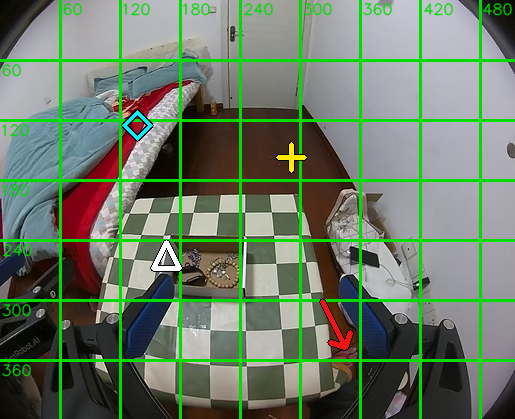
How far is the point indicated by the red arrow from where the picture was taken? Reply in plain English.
About 0.672 m.

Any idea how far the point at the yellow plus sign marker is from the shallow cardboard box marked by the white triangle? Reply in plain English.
Best guess: 1.283 m.

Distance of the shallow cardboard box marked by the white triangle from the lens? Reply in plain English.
0.385 m or so.

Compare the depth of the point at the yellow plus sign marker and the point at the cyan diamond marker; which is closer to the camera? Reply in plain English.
The point at the cyan diamond marker.

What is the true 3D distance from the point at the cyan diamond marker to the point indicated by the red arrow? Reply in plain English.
Around 1.467 m, point to point.

